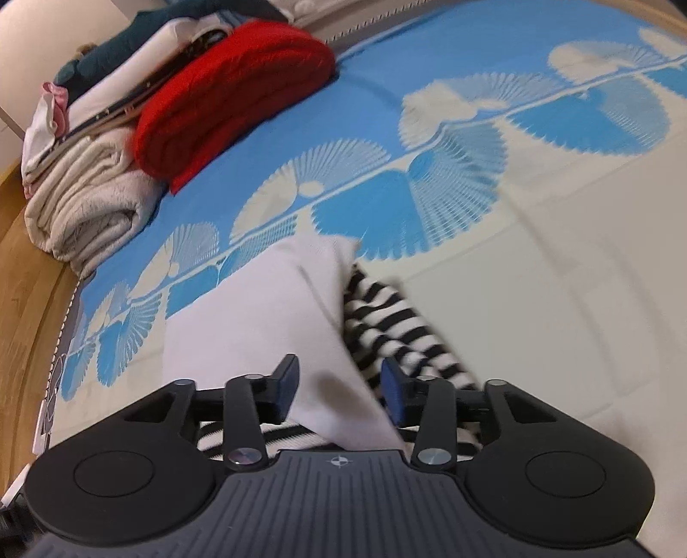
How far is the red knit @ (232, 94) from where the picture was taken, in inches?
It's 25.2 in away.

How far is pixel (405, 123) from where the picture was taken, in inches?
It's 16.9 in away.

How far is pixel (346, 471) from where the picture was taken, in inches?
It's 2.1 in away.

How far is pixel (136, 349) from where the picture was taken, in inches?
It's 19.1 in away.

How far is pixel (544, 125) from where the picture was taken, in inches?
It's 11.7 in away.

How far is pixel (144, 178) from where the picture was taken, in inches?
It's 30.2 in away.

